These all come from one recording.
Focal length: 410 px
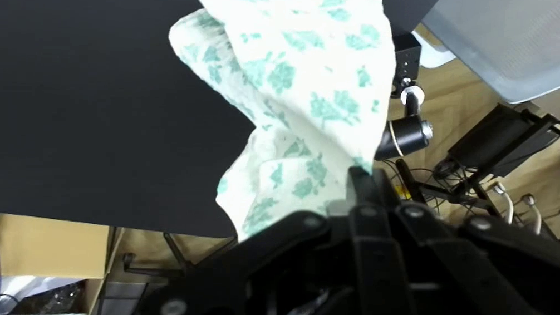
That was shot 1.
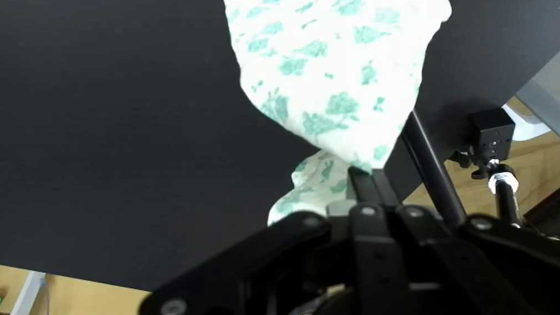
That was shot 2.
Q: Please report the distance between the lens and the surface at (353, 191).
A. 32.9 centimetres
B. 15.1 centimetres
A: B. 15.1 centimetres
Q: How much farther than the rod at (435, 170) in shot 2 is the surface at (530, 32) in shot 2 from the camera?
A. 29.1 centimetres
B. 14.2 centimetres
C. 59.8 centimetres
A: B. 14.2 centimetres
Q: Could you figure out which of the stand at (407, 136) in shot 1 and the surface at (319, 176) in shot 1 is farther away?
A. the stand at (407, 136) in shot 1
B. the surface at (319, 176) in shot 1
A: A. the stand at (407, 136) in shot 1
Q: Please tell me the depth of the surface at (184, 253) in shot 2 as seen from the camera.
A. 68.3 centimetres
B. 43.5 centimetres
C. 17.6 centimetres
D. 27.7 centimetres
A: A. 68.3 centimetres
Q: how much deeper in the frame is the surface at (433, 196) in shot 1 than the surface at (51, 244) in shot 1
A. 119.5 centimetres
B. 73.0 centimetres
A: B. 73.0 centimetres
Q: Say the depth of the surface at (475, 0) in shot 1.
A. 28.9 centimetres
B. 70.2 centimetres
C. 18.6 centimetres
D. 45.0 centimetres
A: B. 70.2 centimetres
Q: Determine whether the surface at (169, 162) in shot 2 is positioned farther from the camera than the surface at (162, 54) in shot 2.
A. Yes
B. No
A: A. Yes
